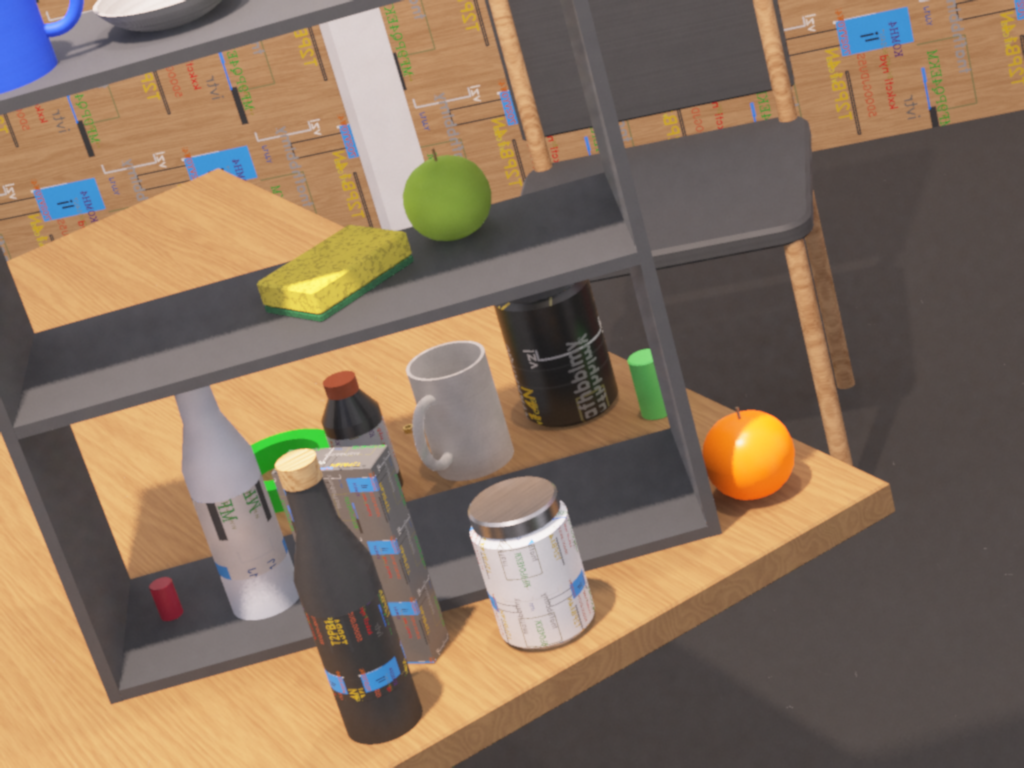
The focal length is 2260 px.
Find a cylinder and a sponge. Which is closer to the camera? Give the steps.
Cylinder: at (646, 385), depth ≈ 201.6 cm
Sponge: at (335, 272), depth ≈ 176.6 cm
Comparison: 176.6 < 201.6
Answer: sponge
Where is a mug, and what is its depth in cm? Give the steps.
Position in the image: (458, 412)
Edges: (435, 347), (473, 478)
Size in pixels = √((473 − 435)² + (478 − 347)²) = 136 px
True size ≈ 12.5 cm
Distance = focal length × true size ÷ size in pixels = 2260 × 12.5 ÷ 136 = 207.7 cm
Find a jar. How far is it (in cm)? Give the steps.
Position in the image: (530, 563)
Edges: (506, 480), (553, 646)
Size in pixels = √((553 − 506)² + (646 − 480)²) = 173 px
True size ≈ 13.3 cm
Distance = focal length × true size ÷ size in pixels = 2260 × 13.3 ÷ 173 = 173.7 cm
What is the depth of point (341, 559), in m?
1.63
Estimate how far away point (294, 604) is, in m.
1.89
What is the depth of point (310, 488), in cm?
161.2
